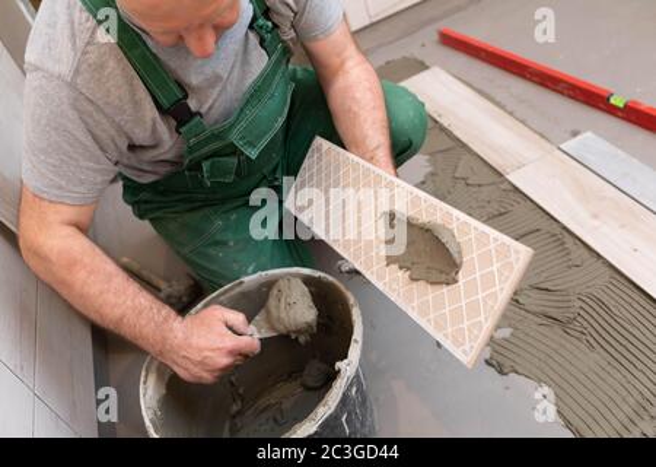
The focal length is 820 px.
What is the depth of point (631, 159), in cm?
167.9
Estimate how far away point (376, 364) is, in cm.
155.3
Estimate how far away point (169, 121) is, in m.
1.299
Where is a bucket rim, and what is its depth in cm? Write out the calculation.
Location: (331, 393)
Edges: (139, 384), (360, 337)
Apparent size = sqrt((360 - 139)**2 + (384 - 337)**2) = 226 px
Physical size ~ 33.0 cm
Depth = focal length * physical size / apparent size = 820 * 33.0 / 226 = 119.7 cm
